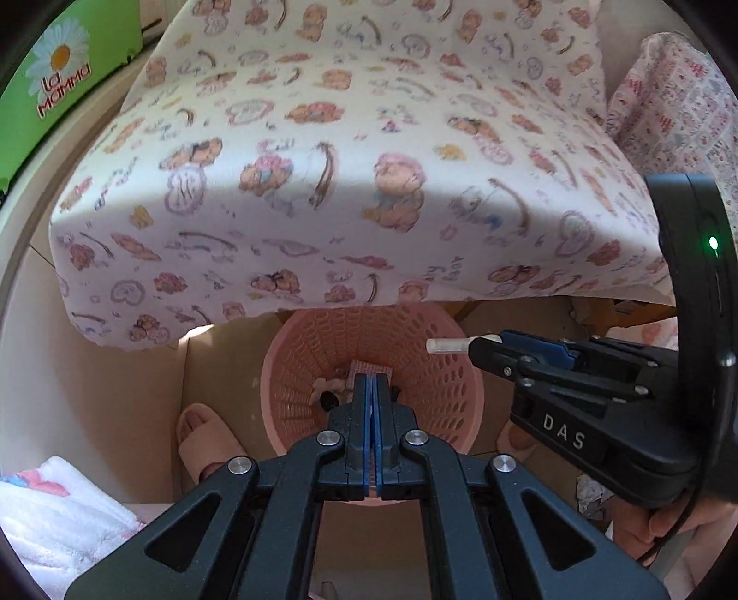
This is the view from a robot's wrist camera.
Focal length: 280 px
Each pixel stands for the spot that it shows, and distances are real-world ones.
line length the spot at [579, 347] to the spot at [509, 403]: 0.434 m.
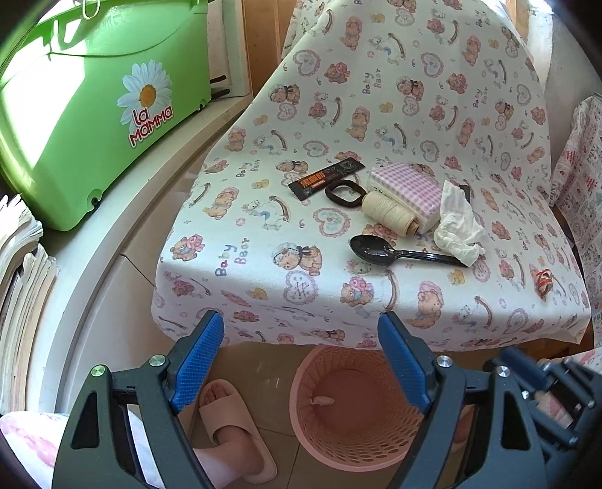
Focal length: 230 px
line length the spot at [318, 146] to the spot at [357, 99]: 0.086 m.
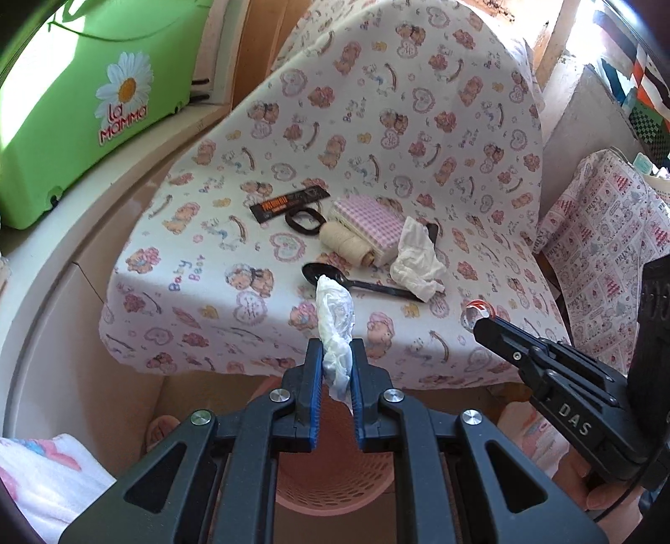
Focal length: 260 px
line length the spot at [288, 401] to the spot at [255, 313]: 0.111 m.
